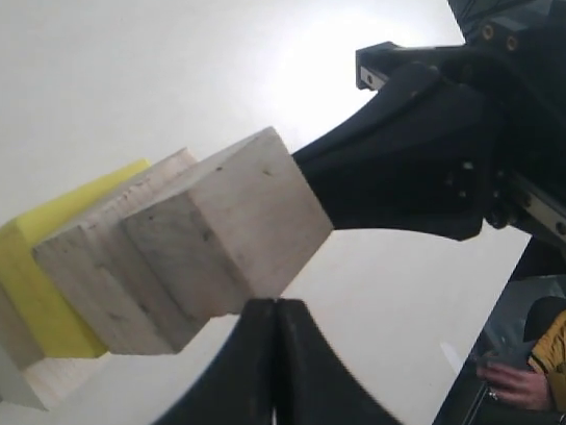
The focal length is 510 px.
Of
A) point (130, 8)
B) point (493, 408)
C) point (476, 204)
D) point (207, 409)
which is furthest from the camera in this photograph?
point (493, 408)

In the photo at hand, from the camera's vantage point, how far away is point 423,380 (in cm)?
54.3

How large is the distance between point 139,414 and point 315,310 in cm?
18.0

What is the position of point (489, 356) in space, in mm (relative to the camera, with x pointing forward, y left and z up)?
(617, -243, -170)

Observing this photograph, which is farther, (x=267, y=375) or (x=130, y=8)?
(x=130, y=8)

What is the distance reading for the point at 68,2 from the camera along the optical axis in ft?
1.205

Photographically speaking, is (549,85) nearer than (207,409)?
No

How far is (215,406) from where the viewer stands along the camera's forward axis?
74mm

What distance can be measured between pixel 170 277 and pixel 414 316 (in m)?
0.448

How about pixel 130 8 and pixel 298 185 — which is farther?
pixel 130 8

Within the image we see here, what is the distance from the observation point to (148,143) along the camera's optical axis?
38.5 centimetres

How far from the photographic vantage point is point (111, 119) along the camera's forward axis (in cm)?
36.9

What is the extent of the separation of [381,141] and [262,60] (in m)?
0.336

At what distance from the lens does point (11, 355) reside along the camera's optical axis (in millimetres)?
226

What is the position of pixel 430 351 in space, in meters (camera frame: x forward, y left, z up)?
(0.561, -0.158, -0.149)

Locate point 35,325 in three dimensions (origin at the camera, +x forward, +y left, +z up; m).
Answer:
(0.220, 0.106, -0.048)

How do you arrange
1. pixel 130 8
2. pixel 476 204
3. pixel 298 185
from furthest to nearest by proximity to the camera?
pixel 130 8, pixel 476 204, pixel 298 185

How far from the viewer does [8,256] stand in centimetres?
20.3

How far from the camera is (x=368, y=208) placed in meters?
0.184

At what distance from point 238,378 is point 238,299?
0.056 meters

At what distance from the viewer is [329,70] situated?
1.804ft

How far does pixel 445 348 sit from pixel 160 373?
35.2cm

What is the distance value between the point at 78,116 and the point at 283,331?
0.305 metres
